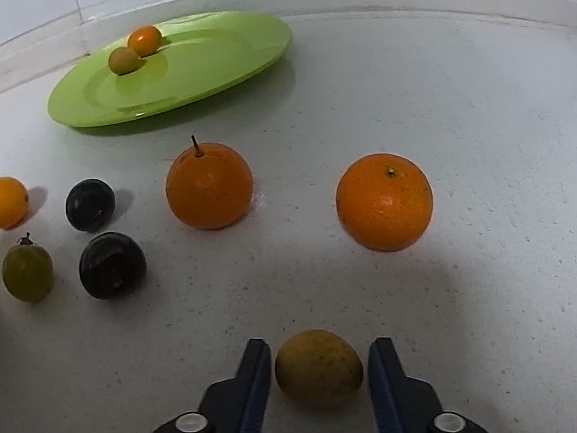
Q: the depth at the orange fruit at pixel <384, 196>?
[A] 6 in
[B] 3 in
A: A
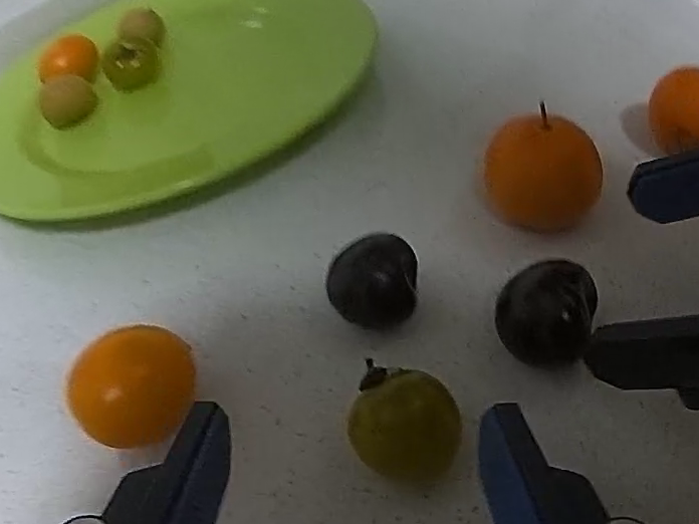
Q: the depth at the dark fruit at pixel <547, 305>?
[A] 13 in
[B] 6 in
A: B
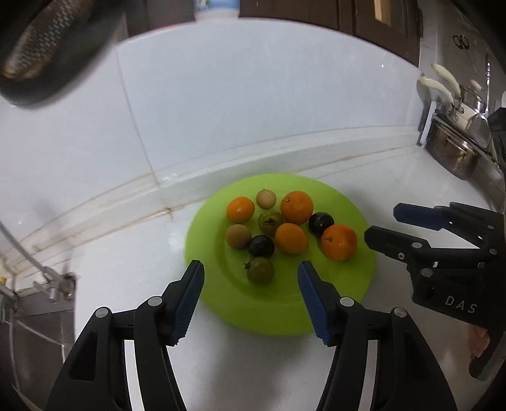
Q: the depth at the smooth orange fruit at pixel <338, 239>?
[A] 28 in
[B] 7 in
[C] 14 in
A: B
